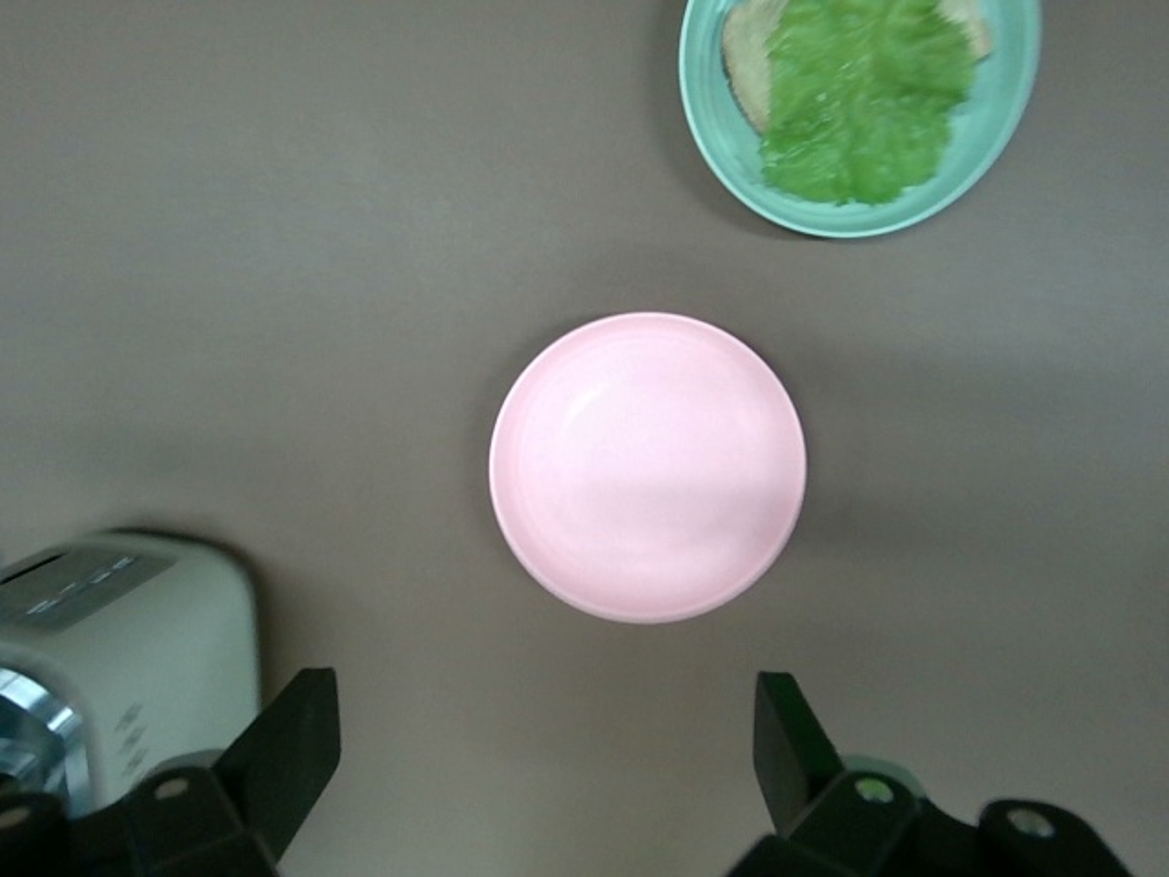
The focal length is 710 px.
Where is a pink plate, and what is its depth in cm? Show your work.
Location: (647, 443)
Edges: (490, 467), (804, 467)
Size in pixels = 804 - 490 = 314 px
True size: about 20.2 cm
Depth = focal length * true size / size in pixels = 710 * 20.2 / 314 = 45.7 cm
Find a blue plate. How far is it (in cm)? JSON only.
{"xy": [989, 117], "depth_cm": 40.8}
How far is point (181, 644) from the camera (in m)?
0.413
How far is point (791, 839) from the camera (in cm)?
8.8
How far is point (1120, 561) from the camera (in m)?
0.475
